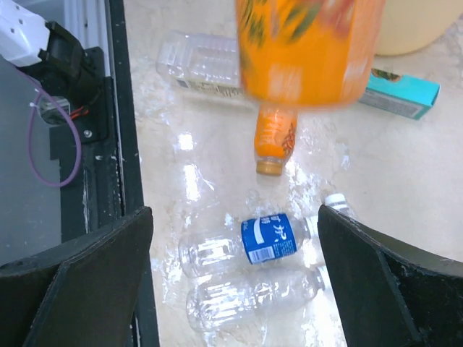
Moving forward 530 millimetres along where it's aimed, does the hand stay short of the teal box at pixel (406, 95)? Answer in JSON.
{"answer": false}
Moving forward 600 millimetres along where it's aimed, does the hand stay short of the orange bottle at pixel (277, 123)? Answer in JSON.
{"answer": false}
Tell me the sideways distance I'd have to cover to line up with the teal box at pixel (406, 95). (in mm) Answer in JSON. Positive means right.
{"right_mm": 256}
In this wrist-cam shot, is the orange bottle at pixel (277, 123) on the left or the right side of the fingers? Answer in JSON.
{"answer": "right"}
